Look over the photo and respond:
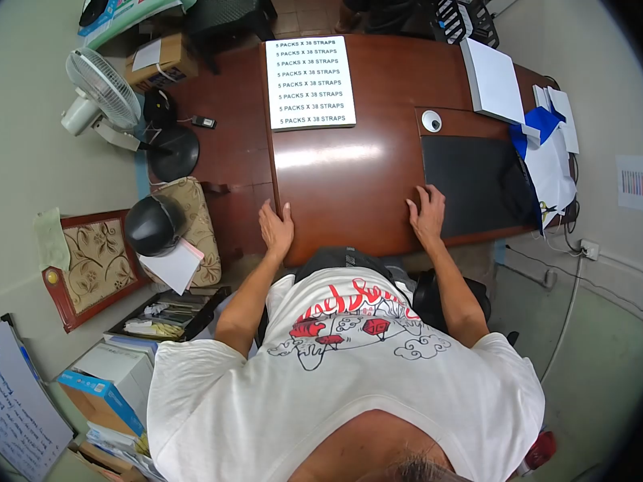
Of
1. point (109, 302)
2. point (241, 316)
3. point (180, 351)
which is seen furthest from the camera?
point (109, 302)

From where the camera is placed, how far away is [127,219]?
702mm

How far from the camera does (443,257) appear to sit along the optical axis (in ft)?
1.767

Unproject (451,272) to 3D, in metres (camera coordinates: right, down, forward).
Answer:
(0.298, 0.073, 0.503)

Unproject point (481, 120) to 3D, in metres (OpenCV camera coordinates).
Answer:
(0.535, -0.382, 0.608)

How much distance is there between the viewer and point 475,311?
1.387ft

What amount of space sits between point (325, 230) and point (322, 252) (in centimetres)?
10.7

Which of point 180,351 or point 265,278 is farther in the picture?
point 265,278

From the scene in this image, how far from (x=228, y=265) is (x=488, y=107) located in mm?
1482

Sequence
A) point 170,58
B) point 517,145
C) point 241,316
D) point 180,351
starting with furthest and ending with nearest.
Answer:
1. point 170,58
2. point 517,145
3. point 241,316
4. point 180,351

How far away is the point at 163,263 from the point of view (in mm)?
936

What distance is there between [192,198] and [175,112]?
79.0cm

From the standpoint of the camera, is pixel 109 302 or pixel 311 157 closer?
pixel 311 157

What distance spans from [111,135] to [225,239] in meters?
0.910

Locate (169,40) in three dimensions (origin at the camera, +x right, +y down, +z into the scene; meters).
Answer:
(-1.085, -1.501, 1.107)

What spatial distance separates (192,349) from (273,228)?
0.376 meters

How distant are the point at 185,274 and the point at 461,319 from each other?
40.46 inches

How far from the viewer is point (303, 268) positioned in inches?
21.82

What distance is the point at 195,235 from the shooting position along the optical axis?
0.949 meters

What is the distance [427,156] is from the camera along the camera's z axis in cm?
64.7

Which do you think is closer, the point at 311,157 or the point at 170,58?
the point at 311,157

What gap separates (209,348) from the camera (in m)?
0.289

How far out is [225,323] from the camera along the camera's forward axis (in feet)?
1.332
